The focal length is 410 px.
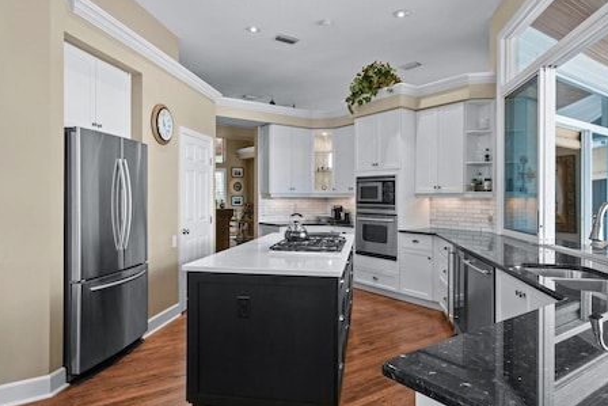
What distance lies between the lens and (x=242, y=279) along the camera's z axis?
2303 millimetres

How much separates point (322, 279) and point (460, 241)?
6.72ft

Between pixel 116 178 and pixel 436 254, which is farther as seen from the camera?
pixel 436 254

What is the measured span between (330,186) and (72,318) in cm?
445

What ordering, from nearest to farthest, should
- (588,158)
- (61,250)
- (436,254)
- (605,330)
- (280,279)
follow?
(605,330)
(280,279)
(61,250)
(588,158)
(436,254)

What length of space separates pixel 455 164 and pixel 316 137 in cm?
259

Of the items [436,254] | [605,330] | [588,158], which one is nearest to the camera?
[605,330]

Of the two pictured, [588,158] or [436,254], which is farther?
[436,254]

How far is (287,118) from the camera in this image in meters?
6.46

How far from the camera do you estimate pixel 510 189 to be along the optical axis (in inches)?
156

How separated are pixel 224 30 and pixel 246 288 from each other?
3404 mm

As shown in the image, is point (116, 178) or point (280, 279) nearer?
point (280, 279)

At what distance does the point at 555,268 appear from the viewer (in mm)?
2399

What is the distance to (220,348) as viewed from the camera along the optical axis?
7.65 ft

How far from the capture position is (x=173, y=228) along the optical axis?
428 centimetres

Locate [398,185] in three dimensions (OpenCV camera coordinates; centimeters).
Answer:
(116, -22, 503)

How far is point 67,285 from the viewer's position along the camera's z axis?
110 inches

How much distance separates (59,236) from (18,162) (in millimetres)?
536

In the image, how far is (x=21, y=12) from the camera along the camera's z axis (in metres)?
2.51

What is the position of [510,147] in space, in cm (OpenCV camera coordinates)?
(198, -54, 394)

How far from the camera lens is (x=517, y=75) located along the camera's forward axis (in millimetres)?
3734

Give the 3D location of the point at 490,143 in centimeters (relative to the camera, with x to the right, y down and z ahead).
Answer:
(209, -67, 461)

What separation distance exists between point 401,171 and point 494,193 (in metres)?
1.10
